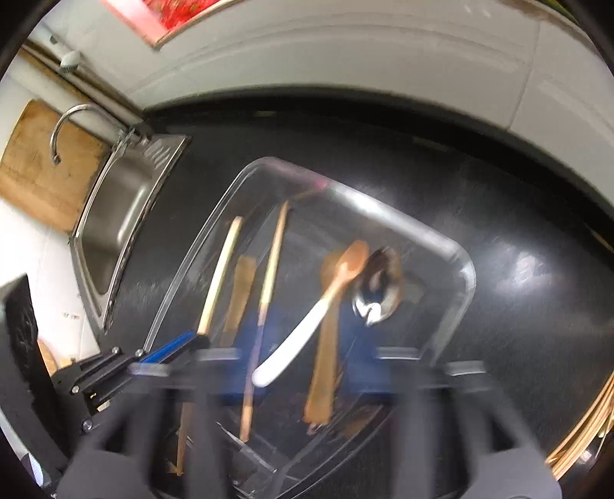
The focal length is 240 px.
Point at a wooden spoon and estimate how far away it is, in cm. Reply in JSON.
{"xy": [350, 264], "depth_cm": 17.2}
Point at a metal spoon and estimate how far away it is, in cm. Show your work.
Pixel: (378, 286)
Edges: (361, 317), (398, 256)
Size in the image = √((398 - 361)² + (317 - 256)²) = 71 px
True size ≈ 5.1 cm
Distance from the camera = focal length × true size / size in the image = 240 × 5.1 / 71 = 17.2 cm
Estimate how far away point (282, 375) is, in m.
0.180
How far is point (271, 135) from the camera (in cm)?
26.4
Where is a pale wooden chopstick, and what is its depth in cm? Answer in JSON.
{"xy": [276, 247], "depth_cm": 21.2}
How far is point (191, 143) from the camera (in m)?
0.325
